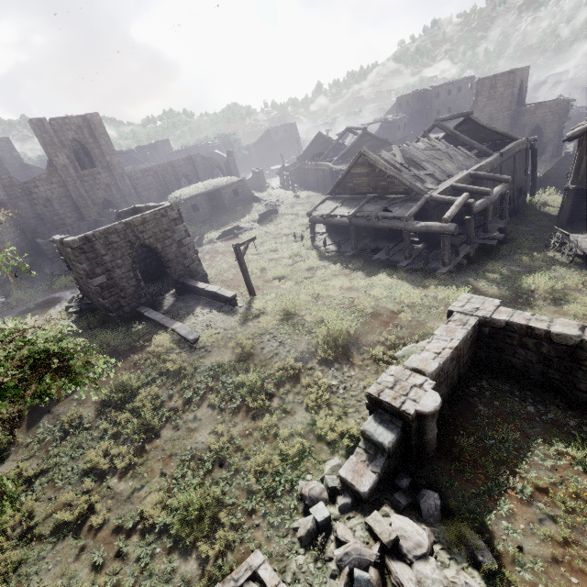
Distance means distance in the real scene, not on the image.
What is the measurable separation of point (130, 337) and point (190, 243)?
727 cm

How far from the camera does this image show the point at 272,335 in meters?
13.0

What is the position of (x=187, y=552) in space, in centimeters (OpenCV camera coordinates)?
(-241, 589, 667)

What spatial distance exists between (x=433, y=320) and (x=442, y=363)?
521 cm

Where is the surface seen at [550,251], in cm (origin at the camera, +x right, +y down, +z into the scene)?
(1520, -247, 1734)

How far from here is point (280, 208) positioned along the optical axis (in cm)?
3294

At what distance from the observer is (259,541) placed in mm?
6688

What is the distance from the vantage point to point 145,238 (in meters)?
16.4

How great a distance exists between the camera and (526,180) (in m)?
25.5

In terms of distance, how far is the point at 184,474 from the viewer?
27.5 ft

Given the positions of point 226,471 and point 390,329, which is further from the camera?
point 390,329

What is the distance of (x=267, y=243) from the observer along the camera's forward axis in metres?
26.6

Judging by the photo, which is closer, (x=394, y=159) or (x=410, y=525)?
(x=410, y=525)

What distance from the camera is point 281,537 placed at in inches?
263

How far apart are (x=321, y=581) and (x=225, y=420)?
5.11 meters

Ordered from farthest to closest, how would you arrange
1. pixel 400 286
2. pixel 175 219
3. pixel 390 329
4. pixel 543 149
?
1. pixel 543 149
2. pixel 175 219
3. pixel 400 286
4. pixel 390 329

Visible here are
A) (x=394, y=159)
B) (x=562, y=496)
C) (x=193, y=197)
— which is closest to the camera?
(x=562, y=496)

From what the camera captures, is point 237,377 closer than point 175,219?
Yes

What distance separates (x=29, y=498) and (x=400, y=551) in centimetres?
966

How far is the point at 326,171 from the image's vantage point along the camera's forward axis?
34.9 metres

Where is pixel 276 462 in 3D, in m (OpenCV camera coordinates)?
(-0.47, 4.68, 8.12)

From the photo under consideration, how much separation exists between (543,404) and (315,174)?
3534cm

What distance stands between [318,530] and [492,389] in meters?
7.03
